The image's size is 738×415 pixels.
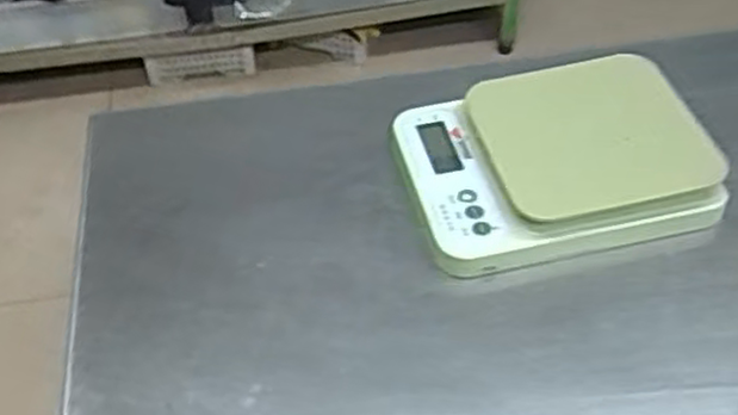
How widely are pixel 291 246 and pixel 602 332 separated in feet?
0.69

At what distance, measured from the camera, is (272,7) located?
1.84m

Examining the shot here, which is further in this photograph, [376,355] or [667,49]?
[667,49]

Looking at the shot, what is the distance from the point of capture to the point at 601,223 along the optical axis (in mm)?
577

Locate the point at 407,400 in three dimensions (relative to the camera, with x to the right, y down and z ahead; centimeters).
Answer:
(2.2, 11.4, 51.3)

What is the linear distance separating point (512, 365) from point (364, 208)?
153 millimetres

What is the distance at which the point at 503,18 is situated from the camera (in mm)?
2053

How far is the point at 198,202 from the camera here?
0.63 metres

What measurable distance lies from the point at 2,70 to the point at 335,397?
1810 mm

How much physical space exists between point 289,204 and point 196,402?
167 millimetres

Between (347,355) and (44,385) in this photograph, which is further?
(44,385)

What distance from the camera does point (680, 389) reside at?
0.52 meters

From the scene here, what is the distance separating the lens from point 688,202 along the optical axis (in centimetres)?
58.1

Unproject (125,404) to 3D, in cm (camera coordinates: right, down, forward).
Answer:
(-14.5, 11.8, 50.6)

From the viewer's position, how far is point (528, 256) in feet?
1.87

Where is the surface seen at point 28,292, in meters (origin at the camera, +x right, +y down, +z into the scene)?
(-0.682, 0.170, 1.691)

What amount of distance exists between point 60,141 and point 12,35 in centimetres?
26.8

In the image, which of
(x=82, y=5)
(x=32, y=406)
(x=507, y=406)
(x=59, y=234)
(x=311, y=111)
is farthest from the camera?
(x=82, y=5)

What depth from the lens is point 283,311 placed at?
56.5cm

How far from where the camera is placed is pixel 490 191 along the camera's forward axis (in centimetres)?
59.6

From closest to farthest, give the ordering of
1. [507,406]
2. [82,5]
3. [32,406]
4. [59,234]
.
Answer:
[507,406], [32,406], [59,234], [82,5]

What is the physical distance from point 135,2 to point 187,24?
123 millimetres

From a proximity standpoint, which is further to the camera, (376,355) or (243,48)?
(243,48)
